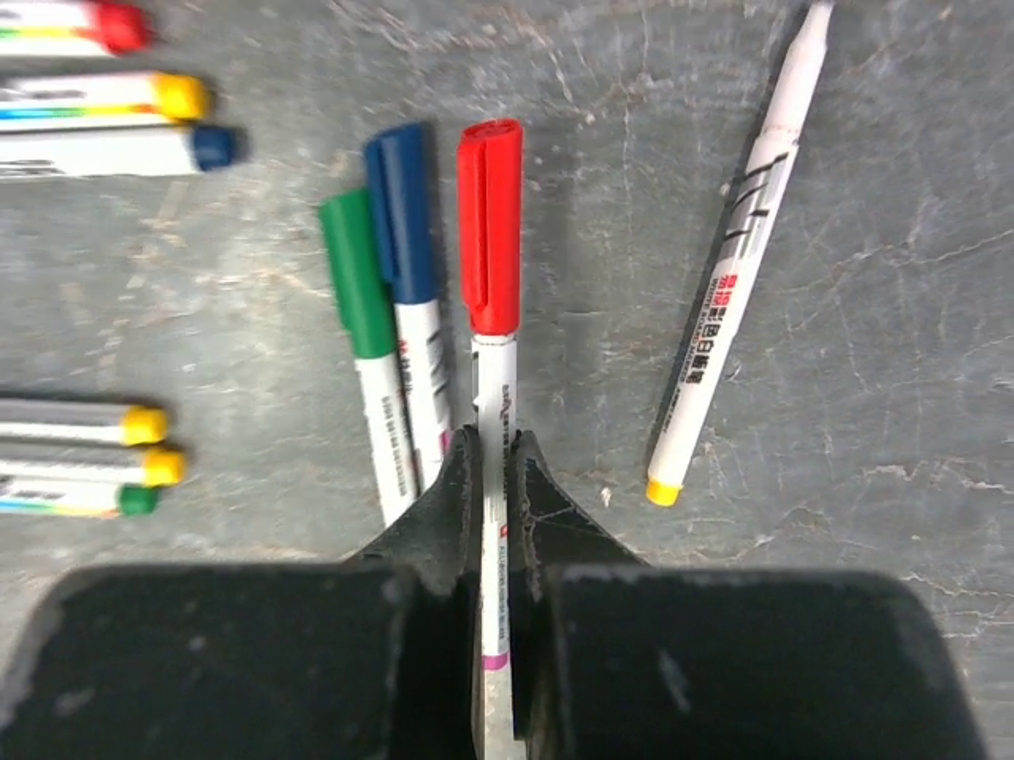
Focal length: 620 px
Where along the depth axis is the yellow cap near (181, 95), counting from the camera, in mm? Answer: 136 mm
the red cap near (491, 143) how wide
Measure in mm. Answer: 12 mm
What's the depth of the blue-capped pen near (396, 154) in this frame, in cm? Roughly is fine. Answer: 14 cm
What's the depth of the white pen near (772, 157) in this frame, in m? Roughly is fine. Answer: 0.14 m
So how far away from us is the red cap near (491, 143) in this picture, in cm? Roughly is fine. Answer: 11 cm
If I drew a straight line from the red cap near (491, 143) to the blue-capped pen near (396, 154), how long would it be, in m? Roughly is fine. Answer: 0.04 m
